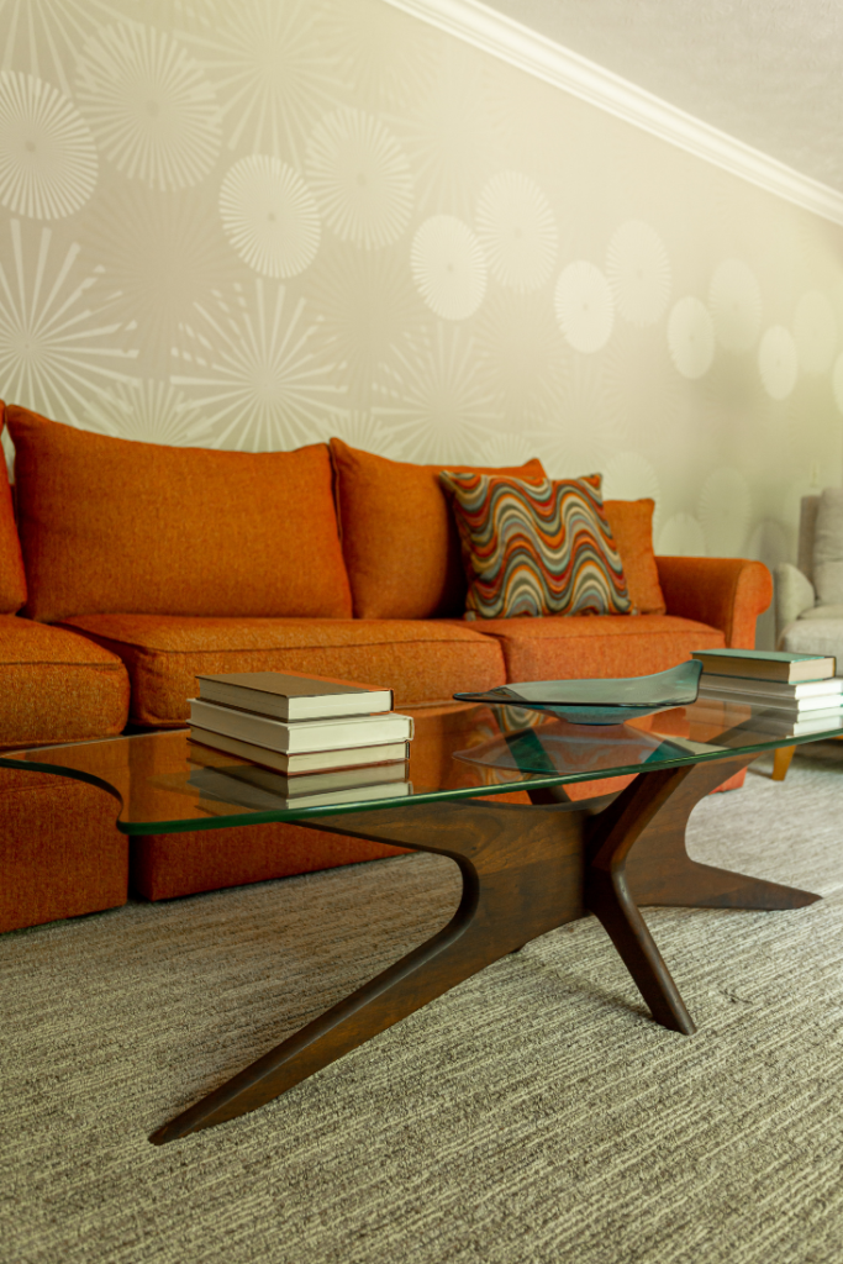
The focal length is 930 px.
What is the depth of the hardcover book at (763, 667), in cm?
161.0
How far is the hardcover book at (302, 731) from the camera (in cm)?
106.1
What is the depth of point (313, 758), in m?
1.06
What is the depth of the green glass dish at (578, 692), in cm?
134.2
